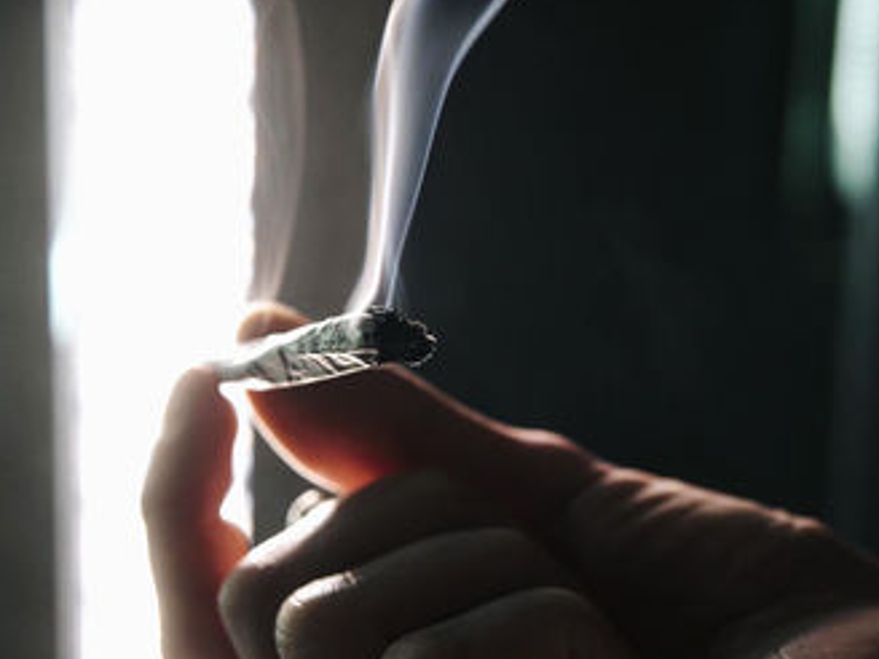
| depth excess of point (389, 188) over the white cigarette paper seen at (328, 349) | 5 cm |
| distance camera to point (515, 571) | 22 cm |
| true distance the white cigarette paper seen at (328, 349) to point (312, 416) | 8 cm |
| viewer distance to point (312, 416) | 25 cm |
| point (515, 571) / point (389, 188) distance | 9 cm |
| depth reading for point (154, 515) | 23 cm |
